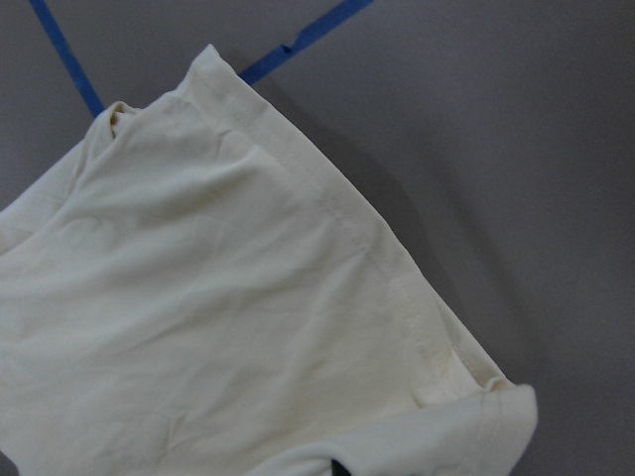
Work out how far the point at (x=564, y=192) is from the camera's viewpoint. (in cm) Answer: about 24.4 cm
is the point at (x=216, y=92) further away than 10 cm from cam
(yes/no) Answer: yes
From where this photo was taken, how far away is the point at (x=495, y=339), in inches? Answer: about 10.1 in
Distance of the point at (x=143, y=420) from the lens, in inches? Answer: about 11.5 in
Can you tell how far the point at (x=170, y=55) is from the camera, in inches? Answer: about 11.2 in
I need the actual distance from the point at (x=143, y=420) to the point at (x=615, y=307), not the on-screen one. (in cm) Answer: about 28.5 cm
